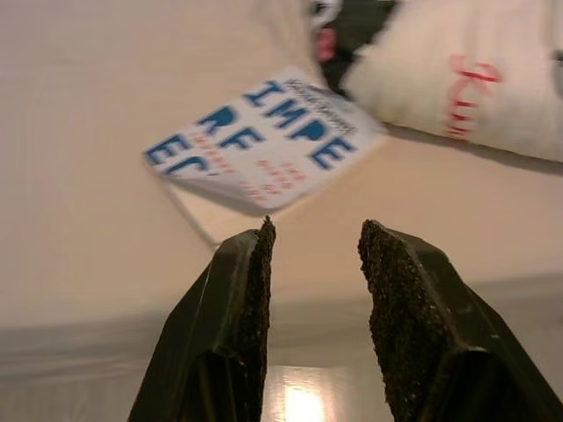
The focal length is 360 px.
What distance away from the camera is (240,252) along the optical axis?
0.079 metres

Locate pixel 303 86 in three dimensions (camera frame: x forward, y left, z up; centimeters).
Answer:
(41.0, -2.2, 13.8)

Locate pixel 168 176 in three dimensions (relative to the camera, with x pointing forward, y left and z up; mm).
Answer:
(345, 114, 29)

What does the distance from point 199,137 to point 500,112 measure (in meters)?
0.296

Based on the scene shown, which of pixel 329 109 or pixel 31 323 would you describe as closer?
pixel 31 323

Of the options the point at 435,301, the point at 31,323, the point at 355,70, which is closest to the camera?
the point at 435,301

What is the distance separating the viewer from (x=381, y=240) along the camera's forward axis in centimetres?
9.3

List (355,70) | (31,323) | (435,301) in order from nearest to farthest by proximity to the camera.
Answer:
(435,301) → (31,323) → (355,70)

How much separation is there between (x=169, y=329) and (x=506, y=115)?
37.3 centimetres

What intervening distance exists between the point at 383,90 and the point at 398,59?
3.0cm

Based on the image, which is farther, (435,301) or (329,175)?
(329,175)

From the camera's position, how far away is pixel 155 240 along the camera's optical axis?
0.324 metres

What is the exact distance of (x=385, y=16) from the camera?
392mm

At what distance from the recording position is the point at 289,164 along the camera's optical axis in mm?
361

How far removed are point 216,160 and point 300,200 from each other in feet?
0.307

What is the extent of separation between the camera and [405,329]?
0.072 metres

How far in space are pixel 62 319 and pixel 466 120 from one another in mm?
418

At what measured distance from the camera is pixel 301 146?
37.1 centimetres

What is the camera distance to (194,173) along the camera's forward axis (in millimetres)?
347

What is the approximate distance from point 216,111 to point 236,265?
1.107 ft

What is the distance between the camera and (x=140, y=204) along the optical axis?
0.336 metres

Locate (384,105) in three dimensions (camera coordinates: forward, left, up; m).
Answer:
(0.361, -0.102, 0.102)

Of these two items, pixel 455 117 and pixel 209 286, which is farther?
pixel 455 117
